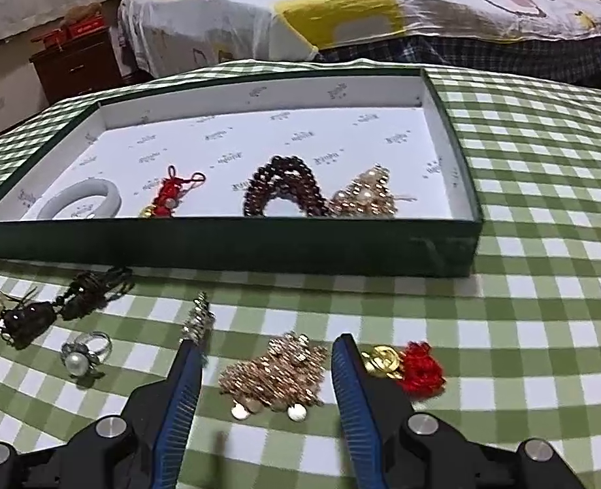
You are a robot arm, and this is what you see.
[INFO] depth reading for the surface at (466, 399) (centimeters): 14
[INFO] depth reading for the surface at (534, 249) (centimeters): 19
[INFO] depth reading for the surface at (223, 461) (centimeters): 13
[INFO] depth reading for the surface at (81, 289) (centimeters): 19
